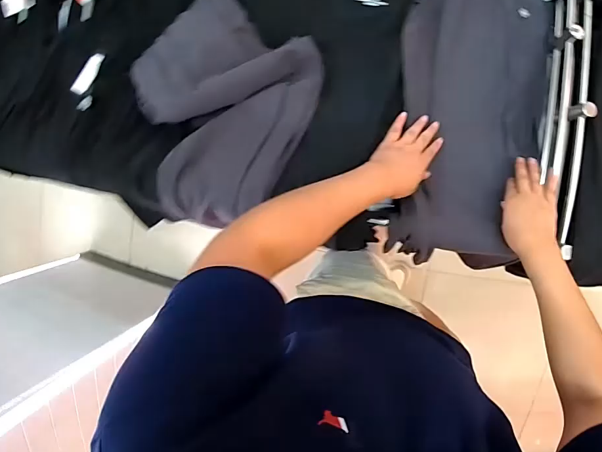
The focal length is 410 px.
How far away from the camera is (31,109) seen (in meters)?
0.66

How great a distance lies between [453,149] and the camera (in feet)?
2.07

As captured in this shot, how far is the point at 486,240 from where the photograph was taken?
58.9 cm

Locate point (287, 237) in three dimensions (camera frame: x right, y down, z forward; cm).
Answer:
(-1.5, 1.3, 42.7)

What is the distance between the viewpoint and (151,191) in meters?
0.62

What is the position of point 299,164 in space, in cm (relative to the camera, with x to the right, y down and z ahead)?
(-0.3, -9.1, 60.2)

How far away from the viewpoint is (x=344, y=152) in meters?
0.60

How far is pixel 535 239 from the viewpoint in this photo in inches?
19.05

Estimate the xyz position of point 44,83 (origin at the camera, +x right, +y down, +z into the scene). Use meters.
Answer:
(-0.541, -0.262, 0.669)

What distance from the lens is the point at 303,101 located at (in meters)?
0.63

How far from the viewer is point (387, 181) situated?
1.735 ft

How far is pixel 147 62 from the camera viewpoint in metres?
0.64

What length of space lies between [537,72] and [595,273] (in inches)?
14.56

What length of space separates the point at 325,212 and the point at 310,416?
25.7 centimetres
